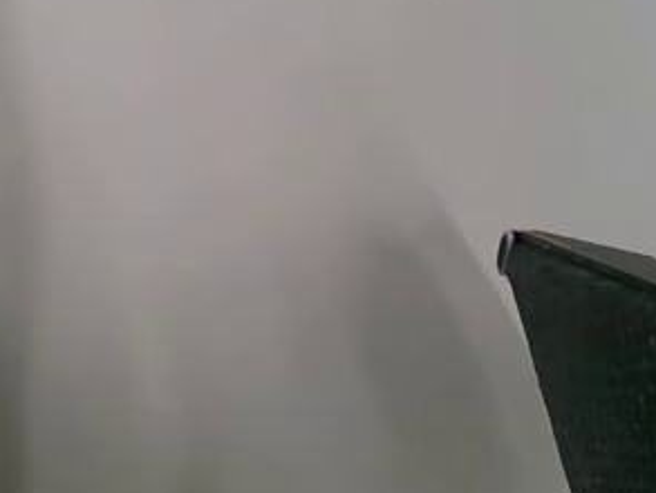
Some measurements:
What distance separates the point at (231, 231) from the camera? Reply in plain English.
The point at (231, 231) lies at roughly 11.8cm from the camera.
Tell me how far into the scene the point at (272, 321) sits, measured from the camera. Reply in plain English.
From the viewpoint of this photo, the point at (272, 321) is 11.5cm away.
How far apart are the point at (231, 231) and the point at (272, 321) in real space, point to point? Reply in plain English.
The real-world distance between the point at (231, 231) and the point at (272, 321) is approximately 1.3cm.
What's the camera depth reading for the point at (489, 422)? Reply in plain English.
The distance from the camera to the point at (489, 422) is 11.5cm.
